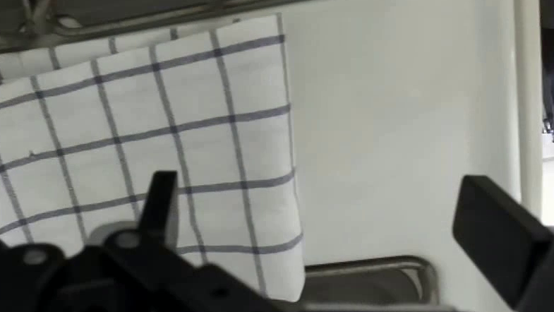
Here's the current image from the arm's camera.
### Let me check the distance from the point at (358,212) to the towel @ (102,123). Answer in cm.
16.9 centimetres.

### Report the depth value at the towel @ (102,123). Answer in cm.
31.0 centimetres.

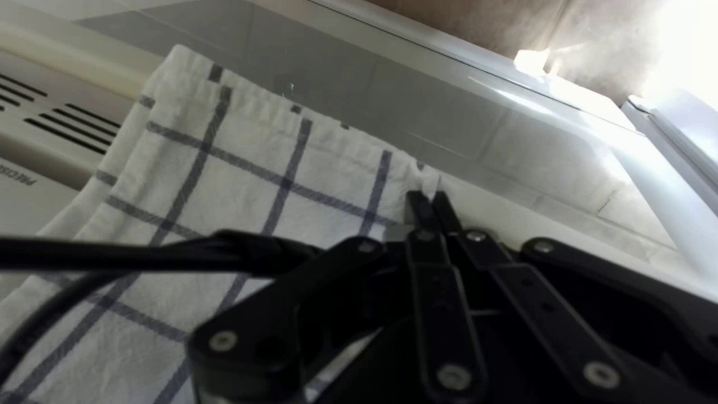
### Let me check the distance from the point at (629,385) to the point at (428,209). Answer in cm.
10.1 centimetres.

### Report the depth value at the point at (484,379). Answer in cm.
7.3 centimetres.

